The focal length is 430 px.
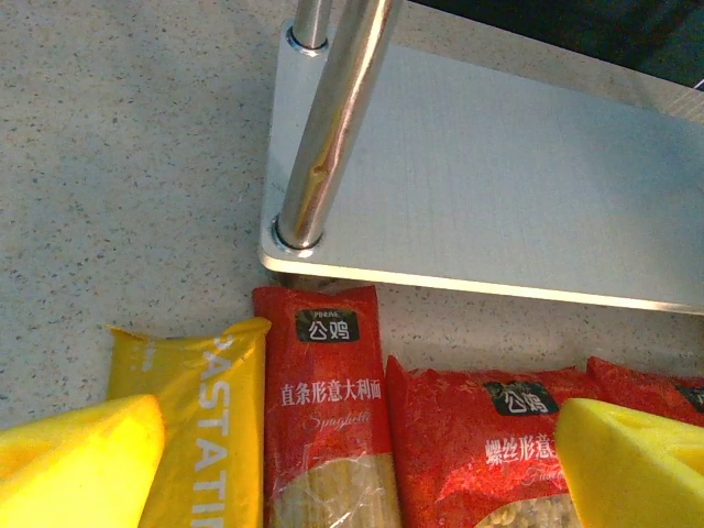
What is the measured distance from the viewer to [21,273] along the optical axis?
0.830 feet

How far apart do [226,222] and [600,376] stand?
289 millimetres

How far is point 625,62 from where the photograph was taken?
0.542 metres

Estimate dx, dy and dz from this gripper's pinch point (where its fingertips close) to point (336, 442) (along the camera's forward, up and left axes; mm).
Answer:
(140, -64, 10)

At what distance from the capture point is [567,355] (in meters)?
0.339

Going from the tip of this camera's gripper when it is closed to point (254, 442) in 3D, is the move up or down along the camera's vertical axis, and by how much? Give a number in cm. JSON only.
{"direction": "down", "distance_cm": 6.2}

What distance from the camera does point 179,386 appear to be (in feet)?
0.751

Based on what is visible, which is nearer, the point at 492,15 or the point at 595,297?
the point at 595,297

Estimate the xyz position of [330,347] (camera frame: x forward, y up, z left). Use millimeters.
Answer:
(253, -49, 13)

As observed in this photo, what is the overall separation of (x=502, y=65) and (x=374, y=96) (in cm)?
24.6

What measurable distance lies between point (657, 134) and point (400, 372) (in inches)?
13.46

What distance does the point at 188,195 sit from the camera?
30.4 cm

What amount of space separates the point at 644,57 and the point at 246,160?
528mm

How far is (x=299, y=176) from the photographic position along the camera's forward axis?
19.5cm

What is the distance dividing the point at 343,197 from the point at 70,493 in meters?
0.215

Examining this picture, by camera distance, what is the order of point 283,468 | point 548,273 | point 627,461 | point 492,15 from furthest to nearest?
1. point 492,15
2. point 548,273
3. point 283,468
4. point 627,461

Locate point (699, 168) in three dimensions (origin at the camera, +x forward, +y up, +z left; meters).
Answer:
(0.389, 0.087, -0.319)

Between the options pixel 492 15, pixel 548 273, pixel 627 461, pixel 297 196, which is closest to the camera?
pixel 627 461

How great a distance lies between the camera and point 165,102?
1.085ft

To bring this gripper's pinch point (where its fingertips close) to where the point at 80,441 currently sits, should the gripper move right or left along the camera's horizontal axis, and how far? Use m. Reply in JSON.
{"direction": "left", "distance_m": 0.046}

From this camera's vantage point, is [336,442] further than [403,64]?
No

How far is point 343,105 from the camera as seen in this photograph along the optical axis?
159 millimetres

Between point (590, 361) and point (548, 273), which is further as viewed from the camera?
point (590, 361)

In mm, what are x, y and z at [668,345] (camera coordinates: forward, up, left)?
(374, -73, -280)

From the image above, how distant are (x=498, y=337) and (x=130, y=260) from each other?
0.268 m

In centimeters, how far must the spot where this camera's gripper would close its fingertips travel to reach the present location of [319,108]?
11.9

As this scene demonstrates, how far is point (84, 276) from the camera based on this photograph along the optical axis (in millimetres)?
262
